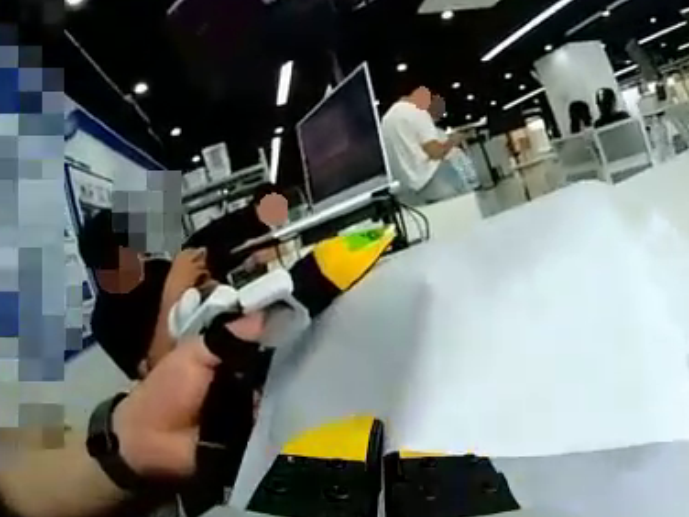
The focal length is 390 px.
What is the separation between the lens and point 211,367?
21.6 cm

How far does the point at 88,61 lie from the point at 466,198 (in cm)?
328.4

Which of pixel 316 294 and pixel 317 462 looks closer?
pixel 317 462

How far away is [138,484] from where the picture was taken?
0.180 metres

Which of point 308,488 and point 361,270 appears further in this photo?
point 361,270

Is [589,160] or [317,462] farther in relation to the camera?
[589,160]

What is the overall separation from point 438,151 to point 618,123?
1.516 metres

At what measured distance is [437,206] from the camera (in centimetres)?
213.4

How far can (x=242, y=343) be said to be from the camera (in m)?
0.218

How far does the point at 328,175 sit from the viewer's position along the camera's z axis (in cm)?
86.0

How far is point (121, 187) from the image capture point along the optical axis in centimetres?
316.6

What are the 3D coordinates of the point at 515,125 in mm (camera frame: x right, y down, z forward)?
(2379, -1864, 4806)

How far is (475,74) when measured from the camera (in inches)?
187.30

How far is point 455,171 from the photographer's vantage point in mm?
2255

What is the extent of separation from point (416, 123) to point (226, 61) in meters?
1.554

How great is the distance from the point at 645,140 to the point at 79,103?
460.6 cm

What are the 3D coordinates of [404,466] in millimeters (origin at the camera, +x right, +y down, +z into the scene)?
(13, 48, 80)

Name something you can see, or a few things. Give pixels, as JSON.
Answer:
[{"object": "papers", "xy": [526, 329]}]
